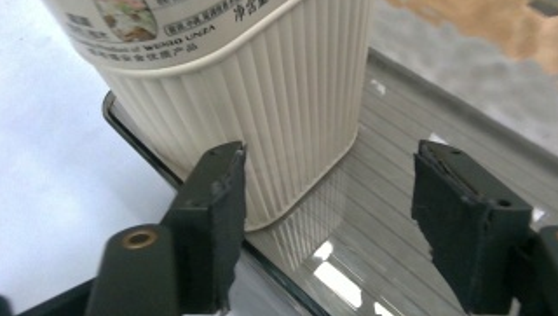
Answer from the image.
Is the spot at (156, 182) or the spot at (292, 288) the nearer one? I'd say the spot at (292, 288).
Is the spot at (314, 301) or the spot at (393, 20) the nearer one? I'd say the spot at (314, 301).
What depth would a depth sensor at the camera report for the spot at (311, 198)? Depth: 19.5 cm.
